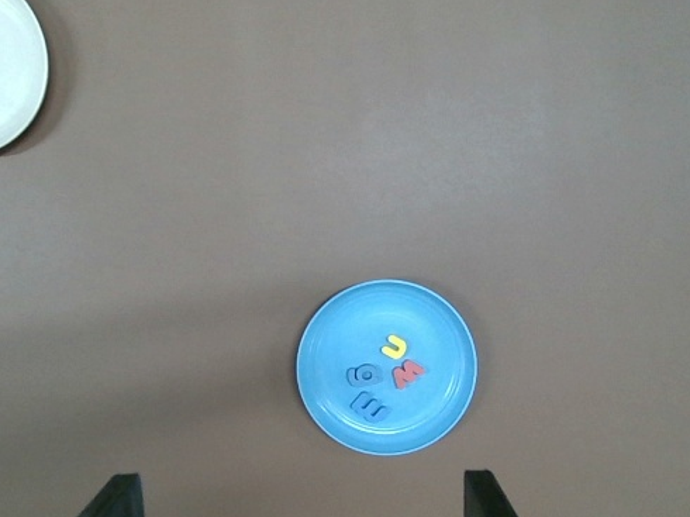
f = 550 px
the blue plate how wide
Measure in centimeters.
About 19.7 cm

